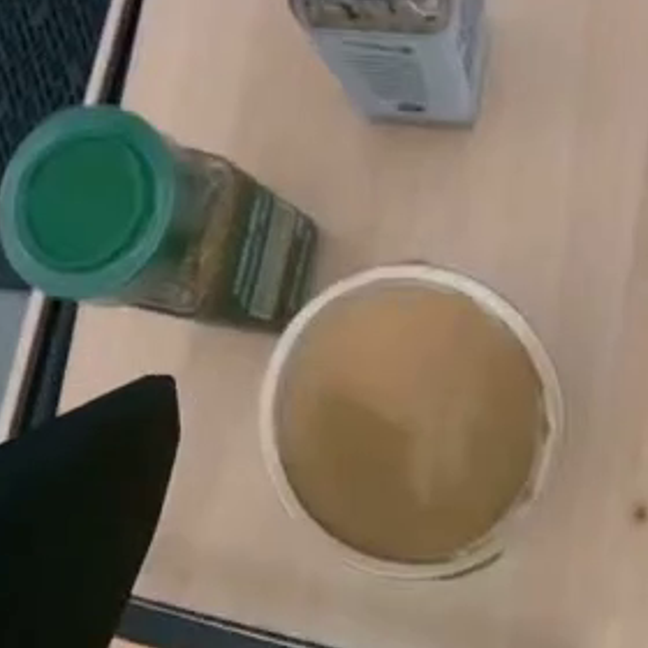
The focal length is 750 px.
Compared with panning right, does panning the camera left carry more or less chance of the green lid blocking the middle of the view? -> more
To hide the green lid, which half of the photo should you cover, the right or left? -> left
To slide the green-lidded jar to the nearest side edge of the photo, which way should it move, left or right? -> left
